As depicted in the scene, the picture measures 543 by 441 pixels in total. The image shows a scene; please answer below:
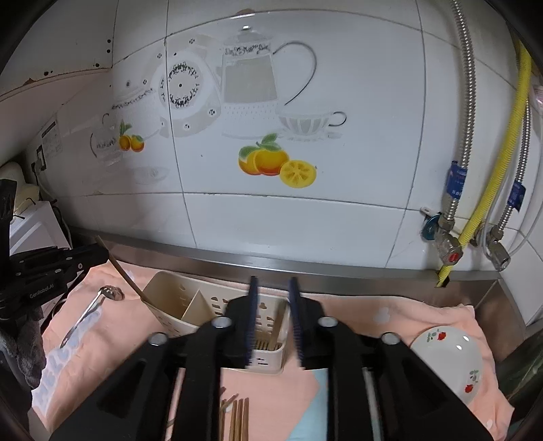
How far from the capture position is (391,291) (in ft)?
0.984

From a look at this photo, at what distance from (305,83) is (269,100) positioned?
4.6 centimetres

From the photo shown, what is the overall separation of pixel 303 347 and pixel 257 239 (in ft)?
0.846

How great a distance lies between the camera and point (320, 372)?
0.274m

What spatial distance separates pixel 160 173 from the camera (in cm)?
29.1

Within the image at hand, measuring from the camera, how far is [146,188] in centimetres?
31.3

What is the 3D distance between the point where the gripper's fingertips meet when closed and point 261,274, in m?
0.205

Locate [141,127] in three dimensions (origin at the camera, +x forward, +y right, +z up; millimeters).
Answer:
(249, -202, 160)

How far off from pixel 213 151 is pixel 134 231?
27.5 centimetres

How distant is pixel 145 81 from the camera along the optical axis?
20.5 centimetres

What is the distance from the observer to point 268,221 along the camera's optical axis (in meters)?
0.303

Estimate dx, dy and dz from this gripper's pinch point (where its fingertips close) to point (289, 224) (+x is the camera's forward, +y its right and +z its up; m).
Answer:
(0.169, 0.025, 0.045)

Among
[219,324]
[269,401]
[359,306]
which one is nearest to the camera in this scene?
[219,324]

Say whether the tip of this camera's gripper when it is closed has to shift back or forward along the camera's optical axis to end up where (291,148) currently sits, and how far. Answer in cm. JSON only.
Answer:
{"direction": "forward", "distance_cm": 10.8}

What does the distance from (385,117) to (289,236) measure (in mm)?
213

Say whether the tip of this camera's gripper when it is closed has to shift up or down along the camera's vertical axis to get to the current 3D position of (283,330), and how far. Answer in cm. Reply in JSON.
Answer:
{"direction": "down", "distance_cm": 8.8}

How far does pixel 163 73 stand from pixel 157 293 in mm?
315

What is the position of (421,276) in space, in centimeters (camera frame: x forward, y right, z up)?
(28.2, 25.5, -7.8)

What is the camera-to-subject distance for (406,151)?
0.666 ft

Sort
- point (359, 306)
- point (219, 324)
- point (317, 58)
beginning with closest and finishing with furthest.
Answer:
point (219, 324) → point (317, 58) → point (359, 306)

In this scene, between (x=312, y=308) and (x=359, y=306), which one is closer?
(x=312, y=308)

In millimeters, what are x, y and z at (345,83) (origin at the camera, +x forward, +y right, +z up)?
(179, 82, 162)

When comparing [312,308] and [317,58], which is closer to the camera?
[312,308]

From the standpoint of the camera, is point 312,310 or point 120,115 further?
point 120,115

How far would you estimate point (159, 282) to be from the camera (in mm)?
269

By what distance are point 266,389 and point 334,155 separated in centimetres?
34.5

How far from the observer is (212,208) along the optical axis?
30.9 cm
